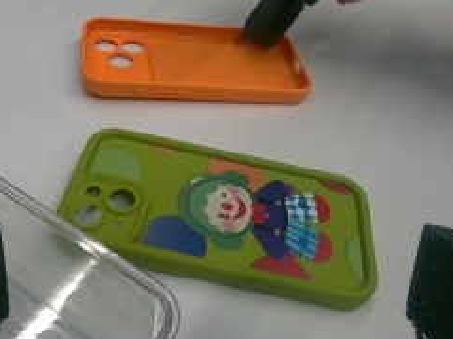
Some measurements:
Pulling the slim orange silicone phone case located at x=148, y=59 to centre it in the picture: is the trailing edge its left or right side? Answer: left
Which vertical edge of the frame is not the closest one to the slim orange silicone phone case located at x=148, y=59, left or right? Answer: right
